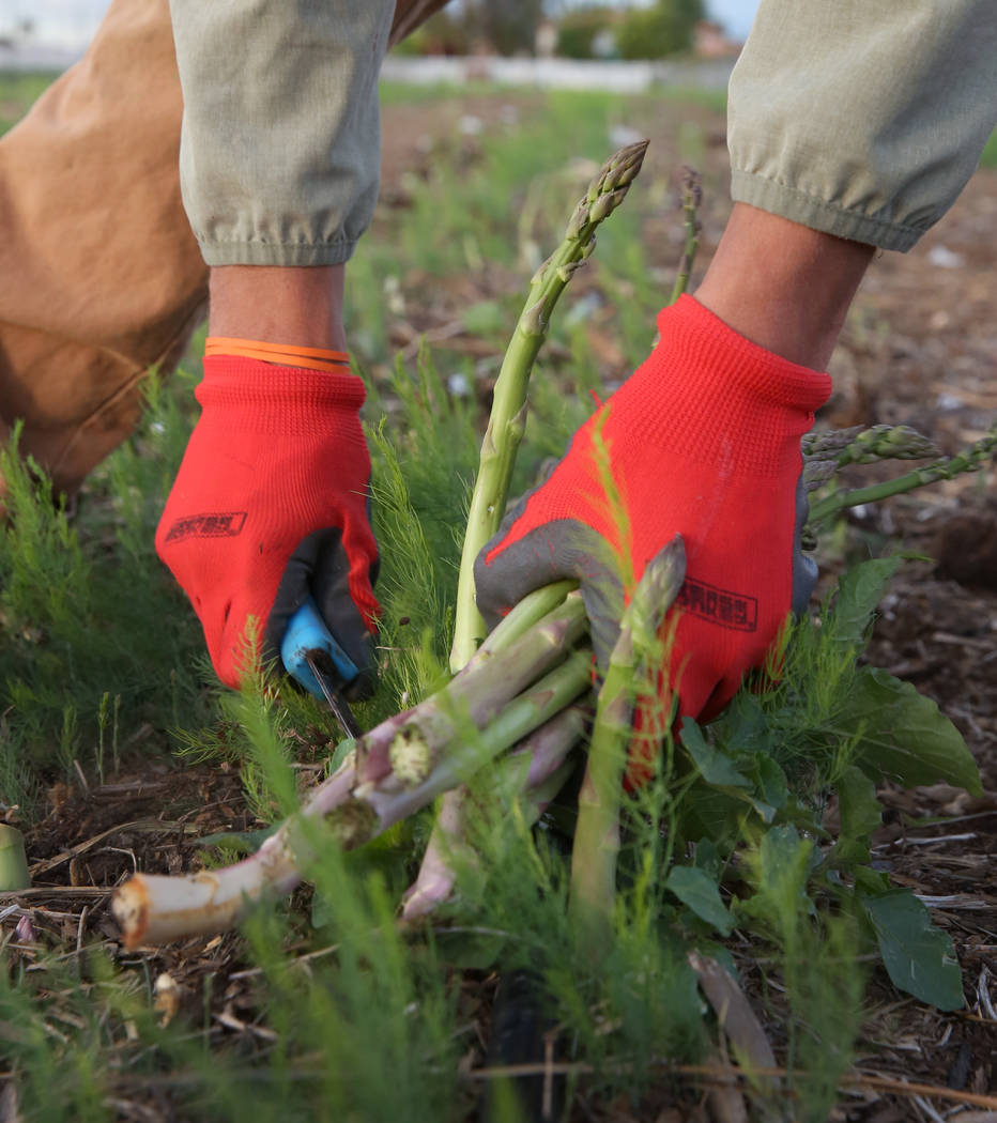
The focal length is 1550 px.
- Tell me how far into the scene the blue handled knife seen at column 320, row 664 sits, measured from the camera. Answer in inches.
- 31.7 in
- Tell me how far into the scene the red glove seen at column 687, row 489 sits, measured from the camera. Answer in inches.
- 29.5 in
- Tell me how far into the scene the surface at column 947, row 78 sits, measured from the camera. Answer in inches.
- 28.8 in
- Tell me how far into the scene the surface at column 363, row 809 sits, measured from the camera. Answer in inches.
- 25.9 in
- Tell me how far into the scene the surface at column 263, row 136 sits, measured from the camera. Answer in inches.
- 34.3 in
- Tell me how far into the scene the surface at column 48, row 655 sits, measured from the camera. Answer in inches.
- 36.2 in
